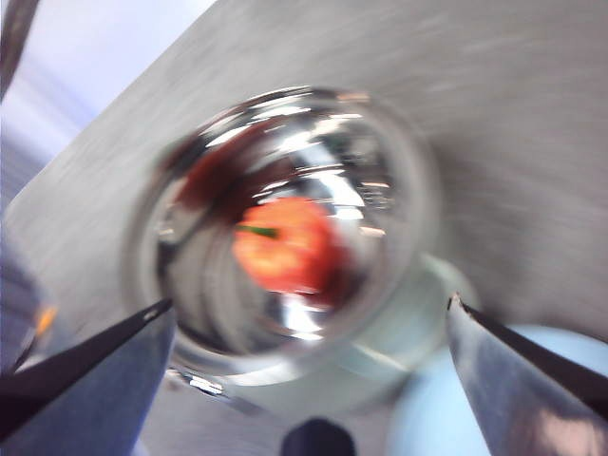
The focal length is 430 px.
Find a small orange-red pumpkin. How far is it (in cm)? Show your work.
Location: (286, 242)
Edges: (242, 219), (336, 272)
Apparent size = √((336 − 242)² + (272 − 219)²) = 108 px
True size ≈ 8.4 cm
Distance = focal length × true size ÷ apparent size = 430 × 8.4 ÷ 108 = 33.4 cm
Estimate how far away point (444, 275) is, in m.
0.255
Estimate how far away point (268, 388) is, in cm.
24.9
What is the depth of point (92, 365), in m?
0.087
